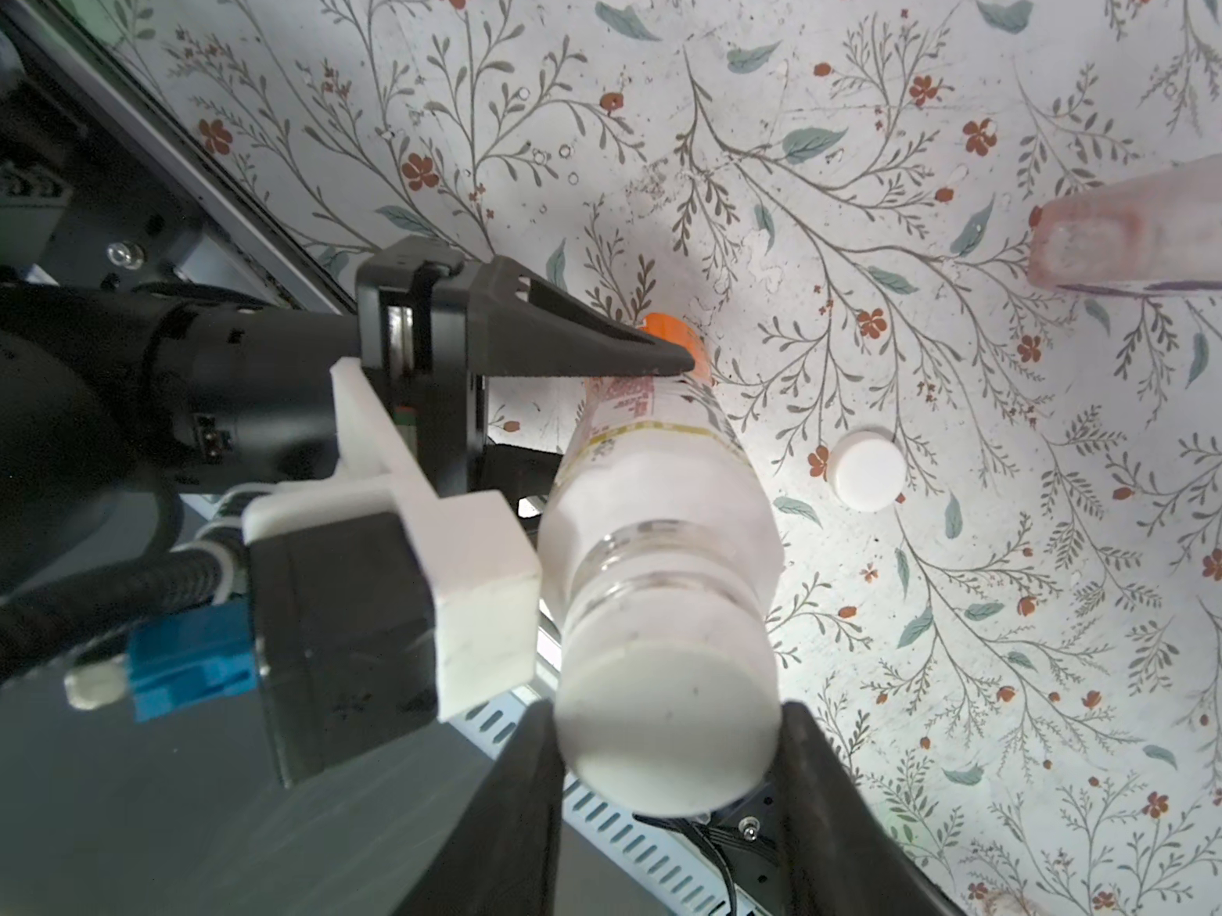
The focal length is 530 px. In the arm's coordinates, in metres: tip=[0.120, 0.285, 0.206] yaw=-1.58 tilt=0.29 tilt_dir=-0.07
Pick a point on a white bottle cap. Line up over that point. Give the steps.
White bottle cap: at (666, 726)
Going straight down, the gripper lands at: (671, 736)
Gap right in the image ≈ -0.001 m
Gap up in the image ≈ 0.010 m
Image right, in the arm's axes = (cos(yaw), sin(yaw)) = (cos(-1.58), sin(-1.58)) = (-0.009, -1.000)
Image up, in the arm's axes = (-sin(yaw), cos(yaw)) = (1.000, -0.009)
Move = gap right × image right + gap up × image up = -0.001 × (-0.009, -1.000) + 0.010 × (1.000, -0.009) = (0.010, 0.001) m
Goal = tip + move = (0.120, 0.285) + (0.010, 0.001) = (0.130, 0.286) m
Distance to move = √(0.010² + 0.001²) = 0.010 m
Lined up before the move (within 0.02 m)? 0.010 < 0.02, so yes
